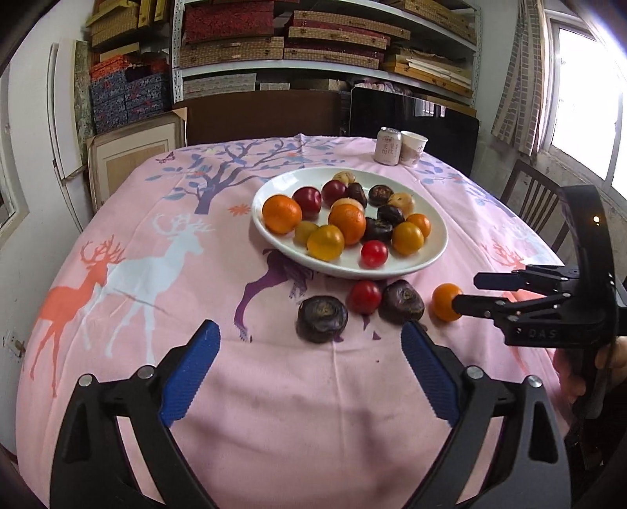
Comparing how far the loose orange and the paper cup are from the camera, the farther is the paper cup.
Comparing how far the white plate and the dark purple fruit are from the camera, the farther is the white plate.
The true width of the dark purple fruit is 0.040 m.
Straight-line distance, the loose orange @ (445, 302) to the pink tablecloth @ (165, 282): 0.282 m.
